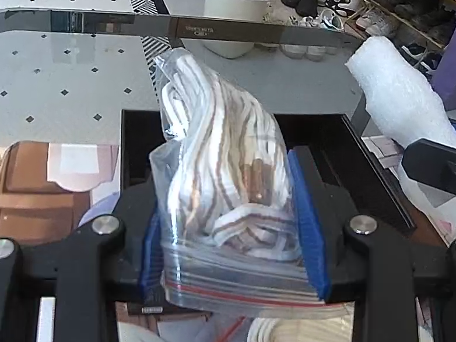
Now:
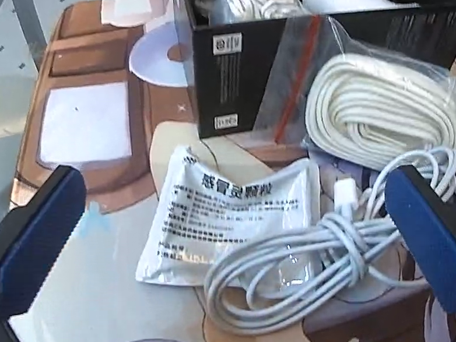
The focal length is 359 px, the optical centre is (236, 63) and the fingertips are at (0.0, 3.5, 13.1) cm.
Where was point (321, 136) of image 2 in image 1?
out of view
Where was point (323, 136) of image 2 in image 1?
out of view
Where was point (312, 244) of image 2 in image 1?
out of view
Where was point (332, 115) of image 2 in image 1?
[271, 338]
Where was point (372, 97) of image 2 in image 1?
[311, 330]
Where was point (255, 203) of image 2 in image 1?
out of view
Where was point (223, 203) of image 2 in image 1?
out of view
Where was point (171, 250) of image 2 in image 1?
out of view
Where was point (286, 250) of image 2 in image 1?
out of view
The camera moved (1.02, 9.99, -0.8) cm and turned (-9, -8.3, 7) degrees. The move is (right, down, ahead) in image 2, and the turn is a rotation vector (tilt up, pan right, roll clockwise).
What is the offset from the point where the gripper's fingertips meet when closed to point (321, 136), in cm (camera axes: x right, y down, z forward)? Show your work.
Same point in image 1: out of view, so can't triangulate
Depth by eye ~ 17.2 cm
Right of the camera ~ 4.2 cm
Down from the camera ~ 3.6 cm
Offset = (right, down, depth) - fingertips = (4.2, 3.6, 17.2) - (0.0, 3.5, 13.1) = (4.2, 0.1, 4.1) cm
Would closing now pinch that exact spot? no
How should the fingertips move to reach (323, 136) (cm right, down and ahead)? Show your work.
Same point in image 1: out of view, so can't triangulate
Depth by eye ~ 17.1 cm
Right of the camera ~ 4.3 cm
Down from the camera ~ 3.6 cm
Offset = (right, down, depth) - fingertips = (4.3, 3.6, 17.1) - (0.0, 3.5, 13.1) = (4.3, 0.1, 4.0) cm
Would closing now pinch that exact spot? no
